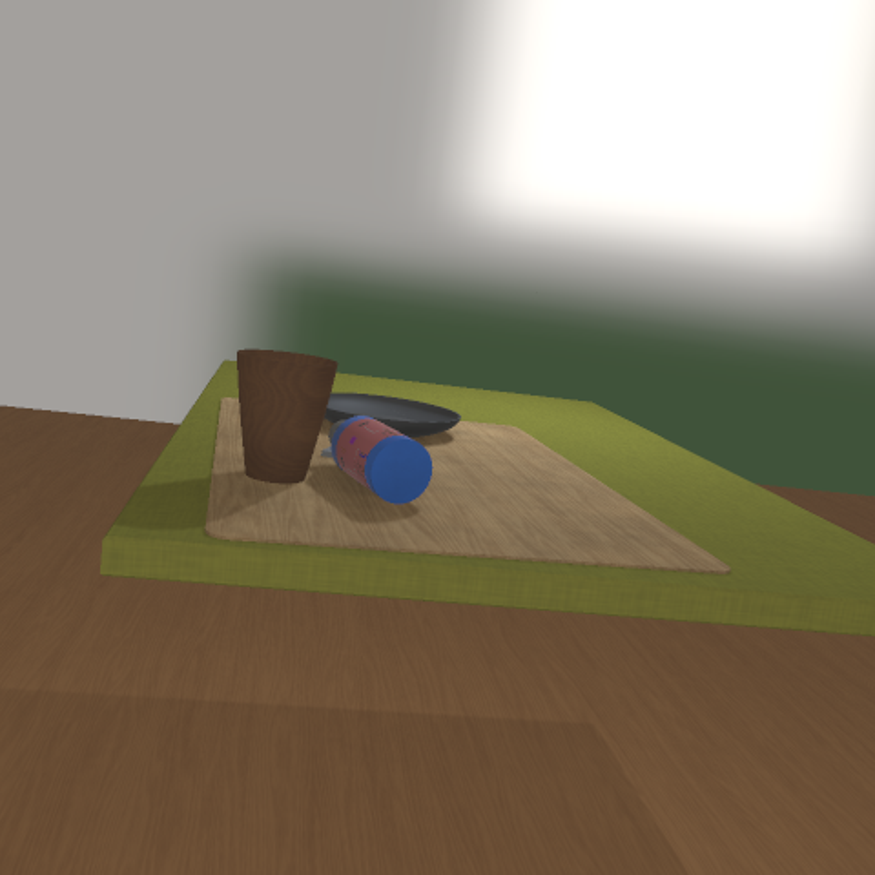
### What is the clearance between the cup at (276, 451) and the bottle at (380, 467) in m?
0.022 m

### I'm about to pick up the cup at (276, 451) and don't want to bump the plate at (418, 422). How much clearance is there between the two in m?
0.203 m

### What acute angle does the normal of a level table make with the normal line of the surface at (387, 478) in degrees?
90°

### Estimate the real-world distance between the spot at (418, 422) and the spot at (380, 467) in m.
0.291 m

